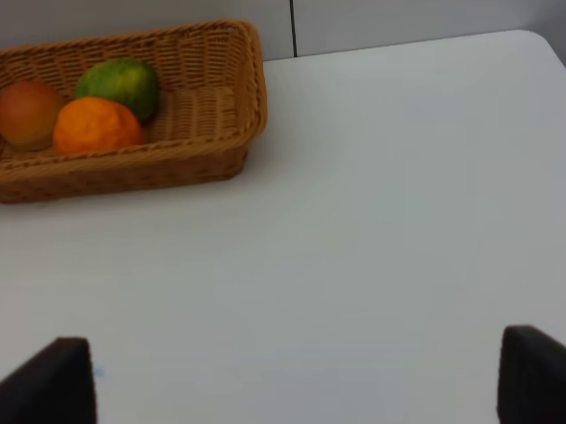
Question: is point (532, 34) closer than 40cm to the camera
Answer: nope

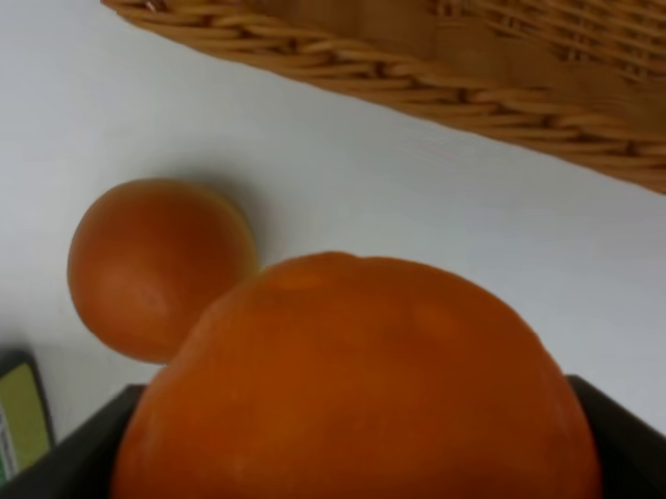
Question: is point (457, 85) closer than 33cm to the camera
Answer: yep

